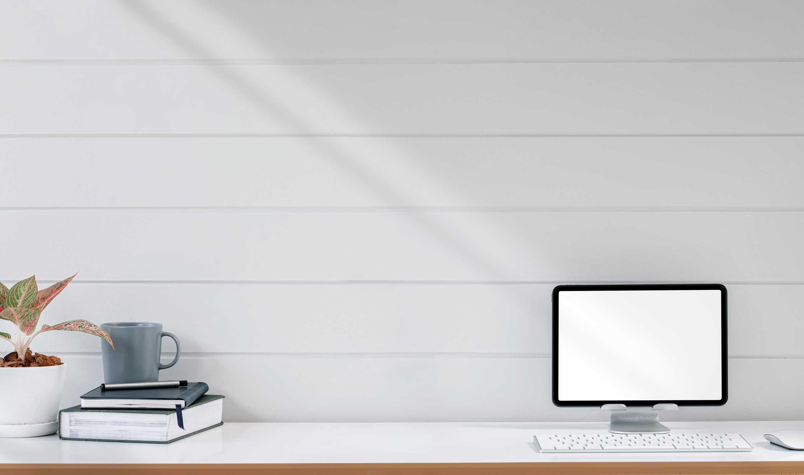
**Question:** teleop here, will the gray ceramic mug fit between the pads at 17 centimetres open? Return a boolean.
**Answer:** True

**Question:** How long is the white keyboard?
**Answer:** It's 27.8 centimetres long.

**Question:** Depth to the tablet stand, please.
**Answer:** The depth is 95.1 centimetres.

